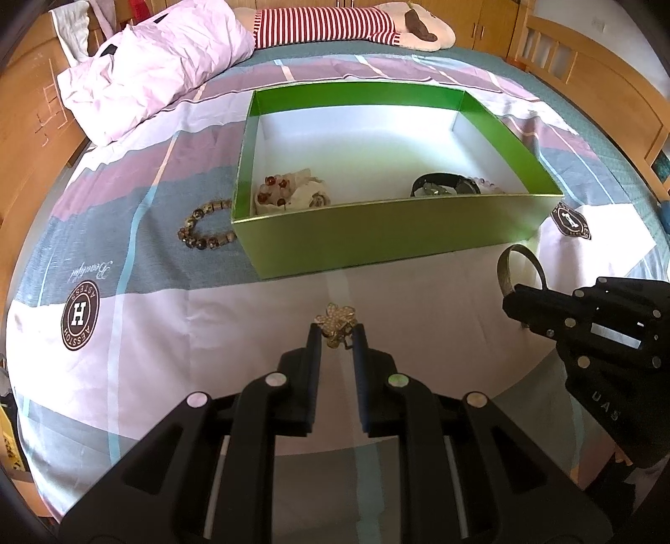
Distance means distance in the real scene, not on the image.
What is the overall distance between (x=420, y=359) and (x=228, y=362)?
0.14m

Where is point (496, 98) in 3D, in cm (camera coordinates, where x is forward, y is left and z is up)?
(44.4, -40.0, 41.6)

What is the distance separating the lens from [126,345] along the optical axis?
0.535 feet

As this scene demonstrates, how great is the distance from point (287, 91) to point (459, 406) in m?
0.32

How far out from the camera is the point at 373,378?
0.08m

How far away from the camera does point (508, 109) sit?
41.1 cm

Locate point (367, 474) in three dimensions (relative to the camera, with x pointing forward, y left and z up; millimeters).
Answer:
(128, -21, -137)

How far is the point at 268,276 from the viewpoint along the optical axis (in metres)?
0.20

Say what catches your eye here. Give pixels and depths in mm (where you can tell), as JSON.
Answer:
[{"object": "beaded bracelet", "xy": [201, 228]}, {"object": "striped plush toy", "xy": [335, 25]}, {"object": "gold flower brooch", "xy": [335, 320], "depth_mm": 130}, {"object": "green box", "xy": [377, 242], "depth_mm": 181}, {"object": "pink pillow", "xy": [151, 67]}]

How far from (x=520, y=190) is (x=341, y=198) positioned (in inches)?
7.84

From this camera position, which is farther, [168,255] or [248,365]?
[168,255]

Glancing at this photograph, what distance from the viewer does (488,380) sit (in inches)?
6.20

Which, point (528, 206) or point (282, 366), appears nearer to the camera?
point (282, 366)

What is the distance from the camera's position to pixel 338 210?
144 mm

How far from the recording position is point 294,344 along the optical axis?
17.4 centimetres

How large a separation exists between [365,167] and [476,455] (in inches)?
10.72

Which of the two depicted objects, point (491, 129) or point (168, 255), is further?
point (491, 129)

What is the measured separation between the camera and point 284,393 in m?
0.07
